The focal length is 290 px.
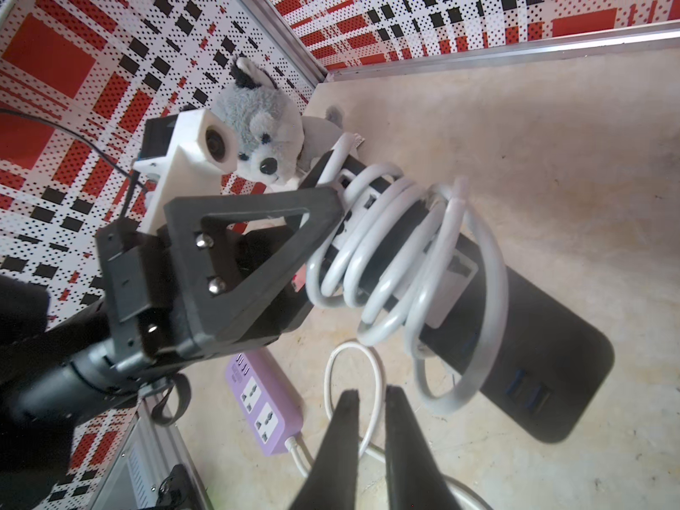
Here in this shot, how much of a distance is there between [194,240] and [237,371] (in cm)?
37.2

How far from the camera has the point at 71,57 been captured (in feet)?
1.504

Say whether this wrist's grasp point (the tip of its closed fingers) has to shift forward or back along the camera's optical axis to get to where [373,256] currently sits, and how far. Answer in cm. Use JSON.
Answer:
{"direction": "forward", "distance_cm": 4.1}

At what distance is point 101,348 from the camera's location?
160 millimetres

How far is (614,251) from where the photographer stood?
0.772 ft

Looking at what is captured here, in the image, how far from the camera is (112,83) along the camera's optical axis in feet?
1.620

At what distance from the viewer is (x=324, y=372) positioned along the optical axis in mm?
388

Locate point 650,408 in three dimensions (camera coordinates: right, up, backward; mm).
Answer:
(236, -109, -194)

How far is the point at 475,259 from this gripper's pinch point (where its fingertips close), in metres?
0.077

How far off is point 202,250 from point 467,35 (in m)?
0.514

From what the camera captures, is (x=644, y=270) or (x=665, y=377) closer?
(x=665, y=377)

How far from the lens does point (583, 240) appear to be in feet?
0.828

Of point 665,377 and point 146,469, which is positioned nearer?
point 665,377

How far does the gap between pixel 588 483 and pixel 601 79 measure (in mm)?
369

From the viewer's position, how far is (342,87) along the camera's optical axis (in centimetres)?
59.5

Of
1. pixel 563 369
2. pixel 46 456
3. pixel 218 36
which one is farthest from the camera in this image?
pixel 218 36

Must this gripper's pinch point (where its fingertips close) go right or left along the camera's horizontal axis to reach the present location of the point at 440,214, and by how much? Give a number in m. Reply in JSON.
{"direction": "right", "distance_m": 0.035}

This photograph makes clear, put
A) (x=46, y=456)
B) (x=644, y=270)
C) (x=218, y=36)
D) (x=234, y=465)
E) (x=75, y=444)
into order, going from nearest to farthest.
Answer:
1. (x=46, y=456)
2. (x=644, y=270)
3. (x=234, y=465)
4. (x=218, y=36)
5. (x=75, y=444)

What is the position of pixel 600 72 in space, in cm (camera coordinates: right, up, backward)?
(29.2, 19.2, -28.8)

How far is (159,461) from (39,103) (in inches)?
22.30

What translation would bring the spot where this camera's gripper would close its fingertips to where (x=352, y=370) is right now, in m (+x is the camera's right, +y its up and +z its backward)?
(0.007, -0.089, -0.275)

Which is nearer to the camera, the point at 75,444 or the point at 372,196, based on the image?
the point at 372,196

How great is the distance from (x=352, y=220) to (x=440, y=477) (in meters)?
0.104

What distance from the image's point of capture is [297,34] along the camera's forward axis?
62.4 cm

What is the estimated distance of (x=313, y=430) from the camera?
0.378 m

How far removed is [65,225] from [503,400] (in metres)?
0.653

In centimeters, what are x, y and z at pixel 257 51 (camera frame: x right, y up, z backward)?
(-16.9, 39.9, -61.6)
